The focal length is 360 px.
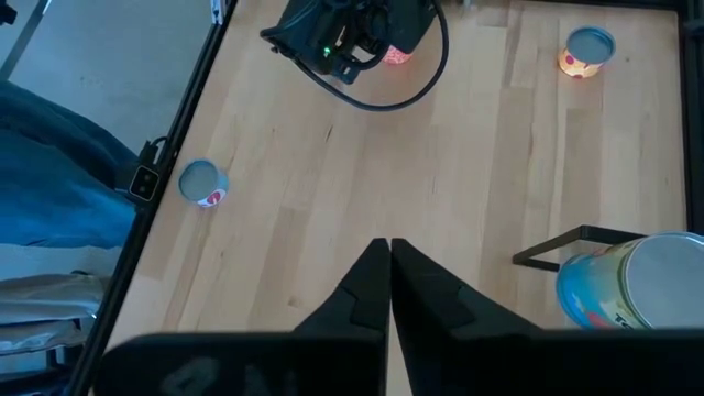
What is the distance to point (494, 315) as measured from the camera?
0.207 feet

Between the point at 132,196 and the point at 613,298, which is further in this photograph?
the point at 132,196

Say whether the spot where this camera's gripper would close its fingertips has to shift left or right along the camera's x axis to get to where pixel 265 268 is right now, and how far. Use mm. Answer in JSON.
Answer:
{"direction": "left", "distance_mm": 127}

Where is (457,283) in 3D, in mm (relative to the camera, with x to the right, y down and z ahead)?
(22, 18, 75)

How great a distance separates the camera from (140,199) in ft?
1.687

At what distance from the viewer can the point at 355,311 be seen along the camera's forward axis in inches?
2.49

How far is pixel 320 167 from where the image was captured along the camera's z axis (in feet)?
1.734

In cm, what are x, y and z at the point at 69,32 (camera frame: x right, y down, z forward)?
(-141.3, -82.9, 178.7)

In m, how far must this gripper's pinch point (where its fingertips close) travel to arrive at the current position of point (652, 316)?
0.204

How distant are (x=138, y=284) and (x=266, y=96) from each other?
339mm

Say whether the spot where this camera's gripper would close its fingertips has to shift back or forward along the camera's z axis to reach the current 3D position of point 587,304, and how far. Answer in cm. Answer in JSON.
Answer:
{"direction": "forward", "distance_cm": 15.6}

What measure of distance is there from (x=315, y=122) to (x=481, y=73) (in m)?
0.265

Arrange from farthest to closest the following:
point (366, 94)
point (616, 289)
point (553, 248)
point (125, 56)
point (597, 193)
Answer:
point (125, 56) → point (366, 94) → point (597, 193) → point (553, 248) → point (616, 289)

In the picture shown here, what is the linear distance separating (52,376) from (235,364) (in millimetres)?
1486

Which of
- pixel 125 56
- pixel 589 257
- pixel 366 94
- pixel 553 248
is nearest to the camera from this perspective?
pixel 589 257

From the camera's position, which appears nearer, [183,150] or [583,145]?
[583,145]

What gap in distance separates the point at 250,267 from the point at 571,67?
0.541 meters

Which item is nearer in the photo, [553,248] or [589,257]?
[589,257]

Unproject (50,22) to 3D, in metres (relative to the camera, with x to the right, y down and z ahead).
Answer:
(-1.541, -0.896, 1.823)

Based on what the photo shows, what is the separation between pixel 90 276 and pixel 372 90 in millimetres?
1027

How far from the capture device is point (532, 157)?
1.633 feet

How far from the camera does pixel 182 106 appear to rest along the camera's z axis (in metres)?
0.587

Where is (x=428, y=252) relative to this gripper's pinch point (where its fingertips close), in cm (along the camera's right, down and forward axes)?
(9.2, 5.4, 36.5)

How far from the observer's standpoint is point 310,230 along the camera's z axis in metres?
0.501

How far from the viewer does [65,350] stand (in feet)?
3.524

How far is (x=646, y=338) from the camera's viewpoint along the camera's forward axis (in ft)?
0.116

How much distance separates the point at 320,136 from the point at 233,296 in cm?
25.9
